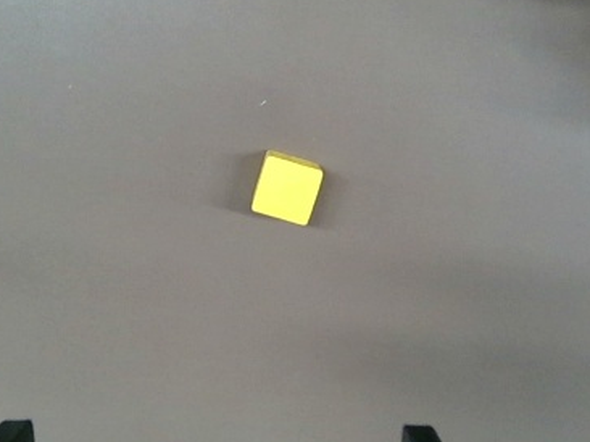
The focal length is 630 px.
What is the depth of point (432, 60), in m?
0.548
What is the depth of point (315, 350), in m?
0.608
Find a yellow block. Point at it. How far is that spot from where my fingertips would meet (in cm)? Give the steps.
Where the fingertips would meet: at (224, 441), depth ≈ 16.4 cm
Yellow block: at (290, 179), depth ≈ 52.6 cm
Ahead = object depth - fingertip depth = 52.6 - 16.4 = 36.2 cm
Right of the fingertips ≈ 3.2 cm
Down from the fingertips ≈ -8.8 cm
Total distance = sqrt(ahead^2 + right^2 + down^2) = sqrt(36.2^2 + 3.2^2 + (-8.8)^2) = 37.4 cm
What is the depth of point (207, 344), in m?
0.608
